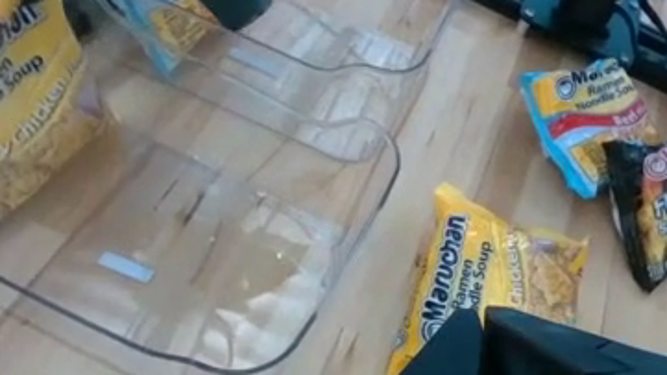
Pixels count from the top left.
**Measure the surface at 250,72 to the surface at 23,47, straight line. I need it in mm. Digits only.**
182

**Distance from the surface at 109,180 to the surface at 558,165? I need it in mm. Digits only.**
336

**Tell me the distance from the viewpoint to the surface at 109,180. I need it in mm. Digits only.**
425

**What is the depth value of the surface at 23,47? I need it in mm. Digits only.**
357

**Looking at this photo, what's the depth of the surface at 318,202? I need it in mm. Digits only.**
443

